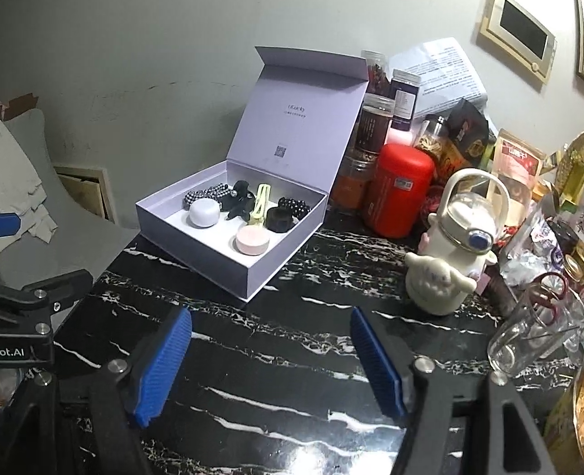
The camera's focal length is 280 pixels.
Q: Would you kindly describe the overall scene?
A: A robot's dark arms with blue parts reach over a glossy black table with white marble-like veins. An open lilac box holding several small items sits towards the back, with a red canister, jars, food packets, a white animal-shaped container and clear glassware crowded along the right. Behind the table is a plain grey wall.
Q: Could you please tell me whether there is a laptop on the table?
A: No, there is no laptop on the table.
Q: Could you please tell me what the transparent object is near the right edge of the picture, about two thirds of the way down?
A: It appears to be a clear glass pitcher or mug lying tilted on its side.
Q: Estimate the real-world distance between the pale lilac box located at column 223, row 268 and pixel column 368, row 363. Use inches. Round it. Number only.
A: 10
